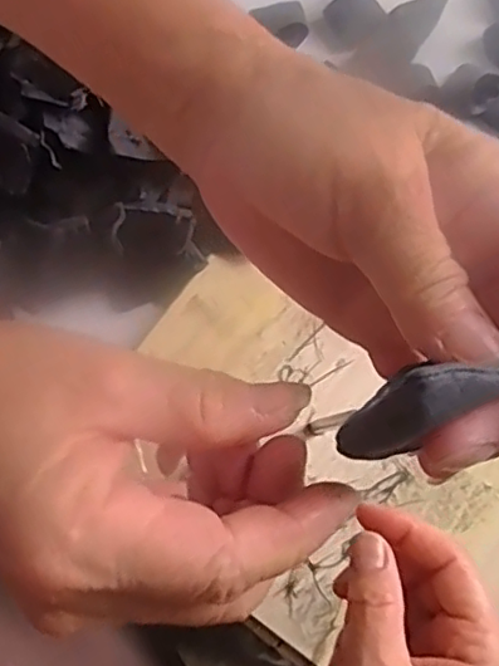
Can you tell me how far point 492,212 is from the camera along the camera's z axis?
175 mm

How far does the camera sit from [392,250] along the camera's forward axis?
0.551 feet

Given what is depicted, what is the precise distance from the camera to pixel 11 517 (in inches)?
6.10

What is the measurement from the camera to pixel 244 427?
0.603 feet

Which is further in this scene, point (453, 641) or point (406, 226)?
point (453, 641)

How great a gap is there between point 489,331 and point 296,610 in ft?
0.882

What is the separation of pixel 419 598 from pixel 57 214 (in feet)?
0.952

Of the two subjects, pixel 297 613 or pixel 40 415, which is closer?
pixel 40 415

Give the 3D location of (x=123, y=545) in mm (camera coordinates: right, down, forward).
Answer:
(-27, 45, 155)

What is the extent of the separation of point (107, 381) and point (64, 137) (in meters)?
0.262

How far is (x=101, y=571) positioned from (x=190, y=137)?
11.9cm

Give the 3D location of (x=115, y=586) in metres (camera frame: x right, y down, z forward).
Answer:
(-0.029, 0.054, 0.157)

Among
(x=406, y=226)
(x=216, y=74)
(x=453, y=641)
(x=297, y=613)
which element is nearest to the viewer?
(x=406, y=226)

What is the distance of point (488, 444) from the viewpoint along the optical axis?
15.8cm

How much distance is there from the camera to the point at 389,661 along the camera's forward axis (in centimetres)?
27.8

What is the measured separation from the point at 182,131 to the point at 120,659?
31.7 centimetres

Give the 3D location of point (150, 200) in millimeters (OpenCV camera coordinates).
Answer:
(-64, -86, 447)

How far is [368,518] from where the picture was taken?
0.314 meters

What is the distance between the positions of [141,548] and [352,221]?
3.44 inches

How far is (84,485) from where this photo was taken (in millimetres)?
159

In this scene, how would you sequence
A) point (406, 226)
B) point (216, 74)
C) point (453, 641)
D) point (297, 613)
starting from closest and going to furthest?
1. point (406, 226)
2. point (216, 74)
3. point (453, 641)
4. point (297, 613)

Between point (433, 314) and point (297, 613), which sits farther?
point (297, 613)

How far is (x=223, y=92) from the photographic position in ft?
0.621
